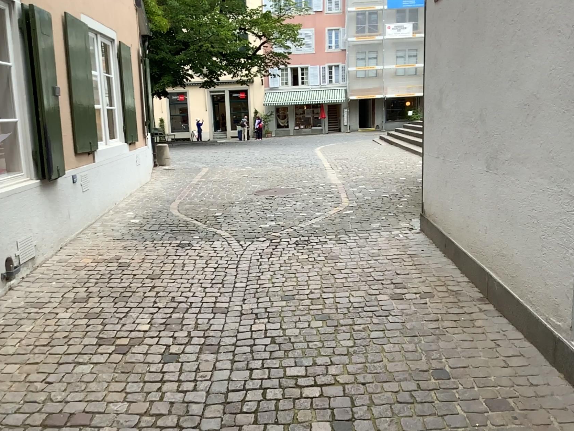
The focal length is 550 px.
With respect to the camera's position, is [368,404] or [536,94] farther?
[536,94]

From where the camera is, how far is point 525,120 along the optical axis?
2937mm

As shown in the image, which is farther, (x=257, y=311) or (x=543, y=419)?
(x=257, y=311)

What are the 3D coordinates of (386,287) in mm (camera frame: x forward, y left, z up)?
(4020, -722, -524)

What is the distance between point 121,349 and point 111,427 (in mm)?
781

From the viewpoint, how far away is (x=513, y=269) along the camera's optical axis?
3170mm

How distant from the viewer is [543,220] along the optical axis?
279 cm

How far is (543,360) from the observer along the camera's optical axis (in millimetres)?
2856

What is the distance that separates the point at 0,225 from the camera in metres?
4.26

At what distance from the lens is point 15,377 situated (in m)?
2.86

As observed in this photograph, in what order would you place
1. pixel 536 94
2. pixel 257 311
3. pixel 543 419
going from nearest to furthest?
pixel 543 419, pixel 536 94, pixel 257 311

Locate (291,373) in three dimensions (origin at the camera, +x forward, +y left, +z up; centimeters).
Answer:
(289, -2, -82)

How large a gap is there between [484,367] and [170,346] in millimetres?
1744

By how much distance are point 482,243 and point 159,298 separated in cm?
229

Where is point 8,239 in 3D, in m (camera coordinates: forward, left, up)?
(4.30, 2.22, -0.19)

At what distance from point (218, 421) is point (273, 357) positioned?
64cm

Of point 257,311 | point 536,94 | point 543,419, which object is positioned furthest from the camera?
point 257,311

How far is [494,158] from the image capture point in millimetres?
3363

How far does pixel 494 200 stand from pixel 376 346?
1.17 meters

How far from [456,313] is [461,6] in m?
2.16

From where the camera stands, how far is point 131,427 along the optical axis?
2472mm

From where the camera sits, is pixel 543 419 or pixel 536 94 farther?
pixel 536 94

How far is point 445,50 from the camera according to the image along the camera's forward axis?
14.4 feet
